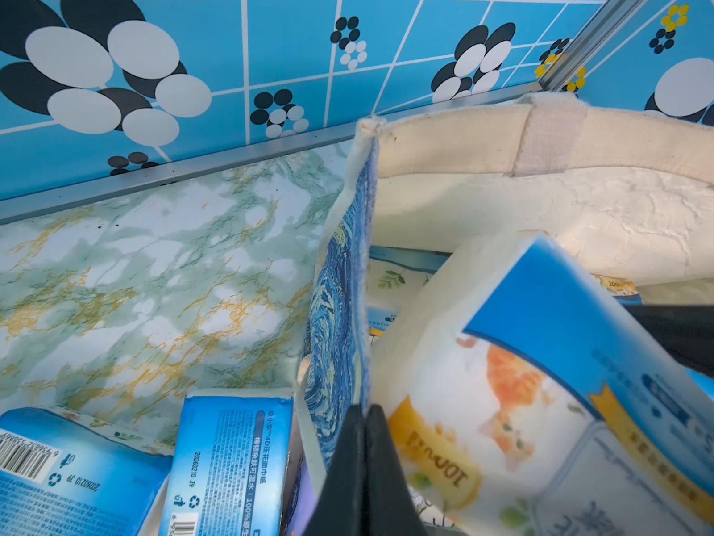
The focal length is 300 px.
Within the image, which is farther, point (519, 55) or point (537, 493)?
point (519, 55)

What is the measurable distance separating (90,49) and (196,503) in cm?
35.8

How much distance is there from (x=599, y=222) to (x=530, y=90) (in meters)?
0.533

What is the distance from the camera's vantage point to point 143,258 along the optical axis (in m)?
0.336

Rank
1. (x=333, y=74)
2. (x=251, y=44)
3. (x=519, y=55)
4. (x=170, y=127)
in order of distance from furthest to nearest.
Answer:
(x=519, y=55) > (x=333, y=74) > (x=170, y=127) > (x=251, y=44)

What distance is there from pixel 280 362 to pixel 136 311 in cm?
16.0

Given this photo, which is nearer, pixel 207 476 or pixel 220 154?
pixel 207 476

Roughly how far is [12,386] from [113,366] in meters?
0.078

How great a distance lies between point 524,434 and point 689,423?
0.181ft

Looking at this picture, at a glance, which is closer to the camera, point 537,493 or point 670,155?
point 537,493

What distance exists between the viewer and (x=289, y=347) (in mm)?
348

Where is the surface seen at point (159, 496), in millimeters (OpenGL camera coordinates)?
(-153, -165, -241)

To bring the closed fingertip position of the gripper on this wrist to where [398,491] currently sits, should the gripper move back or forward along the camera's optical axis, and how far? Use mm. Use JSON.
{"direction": "back", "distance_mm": 34}

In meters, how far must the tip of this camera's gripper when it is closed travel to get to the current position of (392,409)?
0.015

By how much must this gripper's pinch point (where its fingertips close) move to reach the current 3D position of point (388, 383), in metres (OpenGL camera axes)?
(0.011, 0.006, -0.014)

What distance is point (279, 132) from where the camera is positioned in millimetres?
425

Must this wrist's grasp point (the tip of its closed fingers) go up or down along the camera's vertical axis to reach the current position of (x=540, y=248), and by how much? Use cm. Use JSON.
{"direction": "up", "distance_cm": 5.2}

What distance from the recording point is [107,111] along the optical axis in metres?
0.300

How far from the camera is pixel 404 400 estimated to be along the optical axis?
105 millimetres

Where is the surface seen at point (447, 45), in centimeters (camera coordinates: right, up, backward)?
(12.9, 29.9, -41.4)

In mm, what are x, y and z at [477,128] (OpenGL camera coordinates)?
(54, 58, -131)

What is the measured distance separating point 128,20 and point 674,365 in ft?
1.307

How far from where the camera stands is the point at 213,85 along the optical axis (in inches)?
12.66

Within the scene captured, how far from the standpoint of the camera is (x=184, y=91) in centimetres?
31.3

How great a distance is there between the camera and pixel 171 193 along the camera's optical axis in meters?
0.359

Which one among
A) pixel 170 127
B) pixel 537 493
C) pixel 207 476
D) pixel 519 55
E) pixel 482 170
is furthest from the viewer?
pixel 519 55

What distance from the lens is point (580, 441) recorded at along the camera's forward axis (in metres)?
0.097
